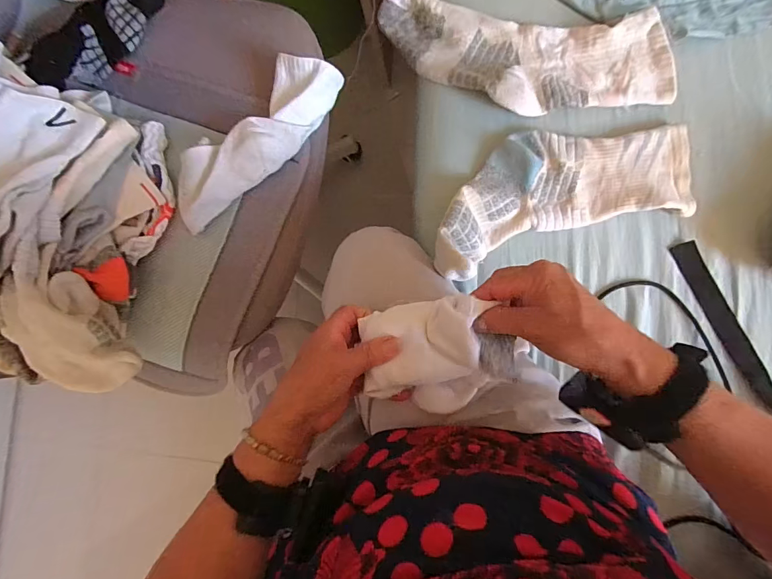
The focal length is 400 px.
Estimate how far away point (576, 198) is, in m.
0.41
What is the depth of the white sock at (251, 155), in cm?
49.7
